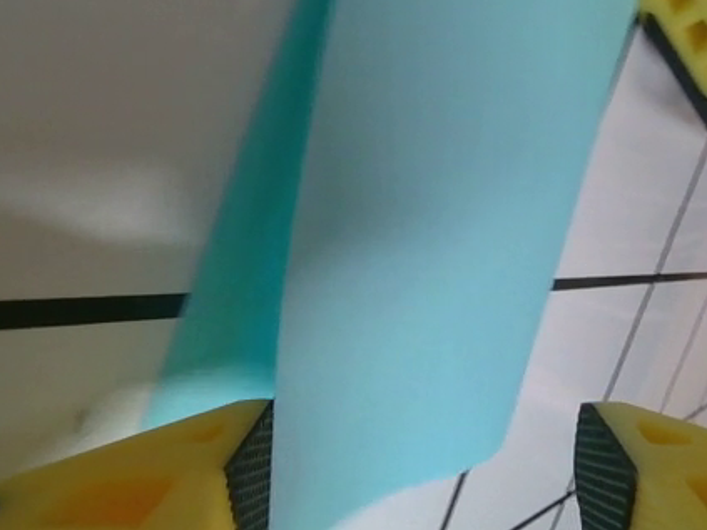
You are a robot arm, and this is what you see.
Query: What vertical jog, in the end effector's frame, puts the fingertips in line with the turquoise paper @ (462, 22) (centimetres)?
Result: 4.6cm up
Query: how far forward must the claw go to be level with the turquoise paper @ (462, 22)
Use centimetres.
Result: 5.4cm
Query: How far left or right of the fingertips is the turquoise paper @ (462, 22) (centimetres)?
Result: 0.5cm to the right
